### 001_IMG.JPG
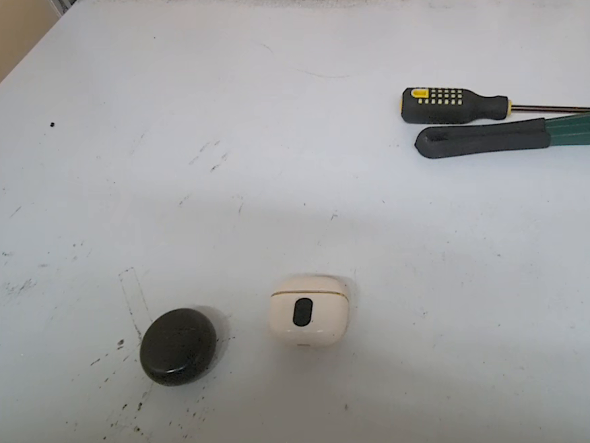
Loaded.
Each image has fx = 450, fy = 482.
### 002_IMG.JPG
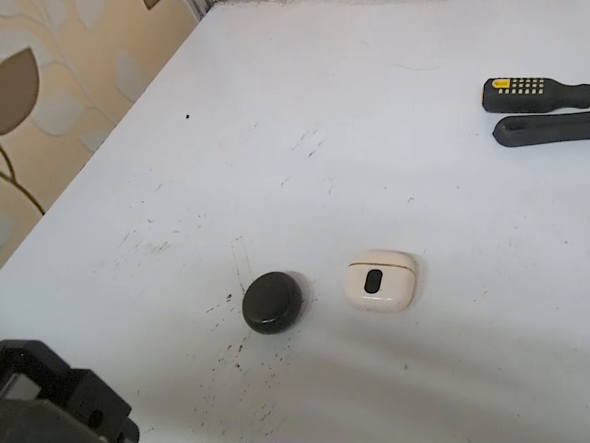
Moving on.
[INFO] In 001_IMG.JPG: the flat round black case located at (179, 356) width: 2.0 in.
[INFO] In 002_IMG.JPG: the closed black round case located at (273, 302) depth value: 14.1 in.
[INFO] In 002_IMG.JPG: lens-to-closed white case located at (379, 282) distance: 13.2 in.
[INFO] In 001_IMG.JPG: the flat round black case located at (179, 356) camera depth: 11.5 in.
